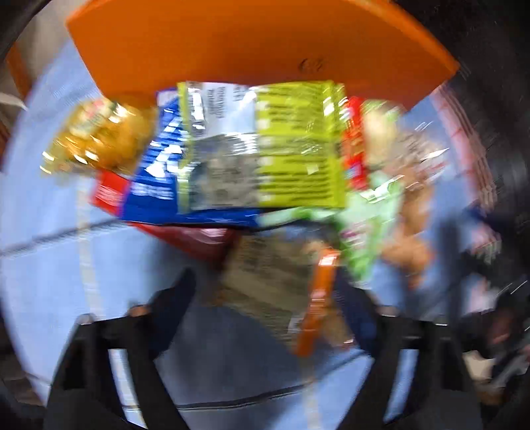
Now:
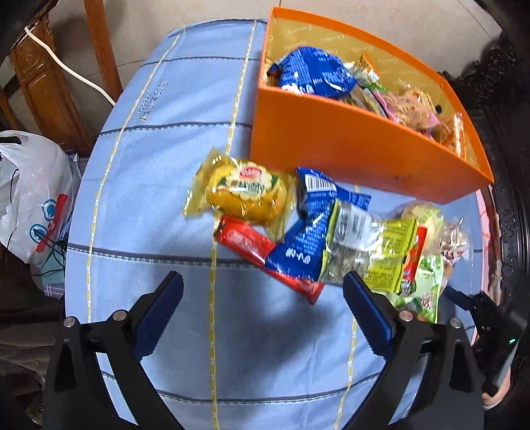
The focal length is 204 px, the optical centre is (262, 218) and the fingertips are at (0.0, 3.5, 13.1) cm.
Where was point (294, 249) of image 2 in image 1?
[141, 182]
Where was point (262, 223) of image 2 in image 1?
[123, 164]
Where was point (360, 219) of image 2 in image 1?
[217, 91]
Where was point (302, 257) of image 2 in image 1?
[156, 191]
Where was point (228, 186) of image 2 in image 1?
[72, 130]
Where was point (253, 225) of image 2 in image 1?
[118, 172]
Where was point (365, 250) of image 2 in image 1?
[238, 134]
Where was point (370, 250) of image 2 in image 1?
[249, 132]
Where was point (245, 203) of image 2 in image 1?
[89, 143]
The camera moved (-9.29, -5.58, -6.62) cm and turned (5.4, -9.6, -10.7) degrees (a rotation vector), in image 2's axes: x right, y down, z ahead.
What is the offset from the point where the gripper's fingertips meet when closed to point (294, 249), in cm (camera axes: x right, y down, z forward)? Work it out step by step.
Same point in image 1: (141, 182)
Lens distortion: too large to triangulate
Depth ≈ 17.8 cm
Right of the camera = (x − centre x) × depth ÷ focal length = (294 − 262) × 17.8 ÷ 204 = 2.8 cm
Down from the camera = (y − centre y) × depth ÷ focal length = (249 − 218) × 17.8 ÷ 204 = 2.7 cm
Offset = (right, down, depth) − fingertips = (2.8, 2.7, 17.8) − (0.0, 3.5, 13.1) = (2.8, -0.8, 4.7) cm
If I closed now, would that point be between the fingertips? no
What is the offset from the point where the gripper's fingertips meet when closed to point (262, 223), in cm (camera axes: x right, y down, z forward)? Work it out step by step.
Same point in image 1: (123, 164)
Lens distortion: too large to triangulate
Depth ≈ 19.4 cm
Right of the camera = (x − centre x) × depth ÷ focal length = (262 − 262) × 19.4 ÷ 204 = 0.0 cm
Down from the camera = (y − centre y) × depth ÷ focal length = (223 − 218) × 19.4 ÷ 204 = 0.5 cm
Offset = (right, down, depth) − fingertips = (0.0, 0.5, 19.4) − (0.0, 3.5, 13.1) = (0.0, -3.0, 6.3) cm
If I closed now, would that point be between the fingertips? no
